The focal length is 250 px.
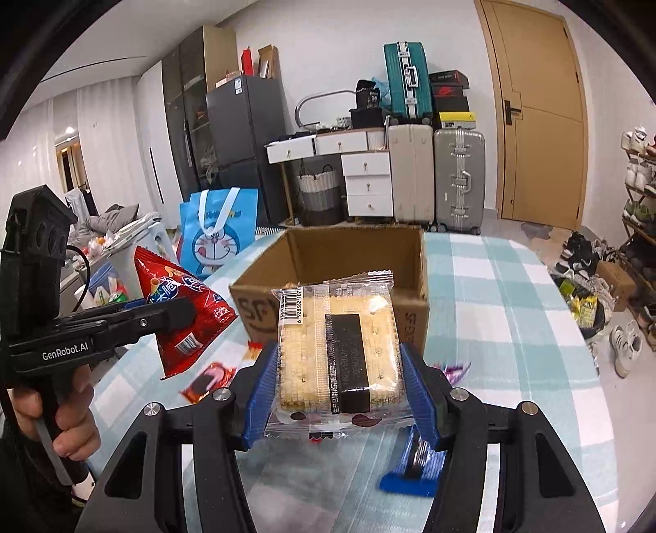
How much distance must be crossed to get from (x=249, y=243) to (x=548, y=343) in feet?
2.538

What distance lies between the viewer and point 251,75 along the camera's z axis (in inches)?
63.72

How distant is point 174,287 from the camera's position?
0.162 meters

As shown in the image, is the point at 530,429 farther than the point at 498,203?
No

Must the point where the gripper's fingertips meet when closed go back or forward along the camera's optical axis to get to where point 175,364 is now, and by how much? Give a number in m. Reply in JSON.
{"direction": "forward", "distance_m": 0.034}

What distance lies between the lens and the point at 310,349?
11.9 cm

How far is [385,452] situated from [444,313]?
22.6 cm

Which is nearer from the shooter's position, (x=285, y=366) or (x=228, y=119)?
(x=285, y=366)

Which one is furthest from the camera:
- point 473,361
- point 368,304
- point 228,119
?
point 228,119

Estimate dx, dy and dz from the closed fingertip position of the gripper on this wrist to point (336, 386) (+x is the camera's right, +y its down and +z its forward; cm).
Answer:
(-0.3, 1.0, -2.2)

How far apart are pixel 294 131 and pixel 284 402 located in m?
2.668

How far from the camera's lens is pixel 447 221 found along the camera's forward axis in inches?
69.75

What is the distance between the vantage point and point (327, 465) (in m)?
0.190

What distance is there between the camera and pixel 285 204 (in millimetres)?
2404

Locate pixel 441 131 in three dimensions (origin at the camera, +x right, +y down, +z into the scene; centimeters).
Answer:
(73.0, -108.5, 145.7)

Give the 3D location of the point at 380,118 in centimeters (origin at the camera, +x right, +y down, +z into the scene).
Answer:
(31.3, -126.1, 161.2)

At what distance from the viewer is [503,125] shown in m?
1.542

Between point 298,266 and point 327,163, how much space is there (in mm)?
2057

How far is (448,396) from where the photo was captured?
0.073 meters

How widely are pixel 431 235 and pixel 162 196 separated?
367.8 cm

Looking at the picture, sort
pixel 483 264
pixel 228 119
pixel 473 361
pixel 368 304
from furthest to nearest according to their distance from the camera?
pixel 228 119 > pixel 483 264 > pixel 473 361 > pixel 368 304

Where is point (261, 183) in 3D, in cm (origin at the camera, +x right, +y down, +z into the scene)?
(-72.2, -92.2, 212.6)

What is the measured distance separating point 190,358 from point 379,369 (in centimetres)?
15.1

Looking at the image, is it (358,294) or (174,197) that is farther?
(174,197)

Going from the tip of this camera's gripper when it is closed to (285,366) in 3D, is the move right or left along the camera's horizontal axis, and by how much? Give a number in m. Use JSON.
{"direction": "left", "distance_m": 0.027}

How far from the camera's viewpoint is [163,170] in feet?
8.294

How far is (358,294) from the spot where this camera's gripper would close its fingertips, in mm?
33
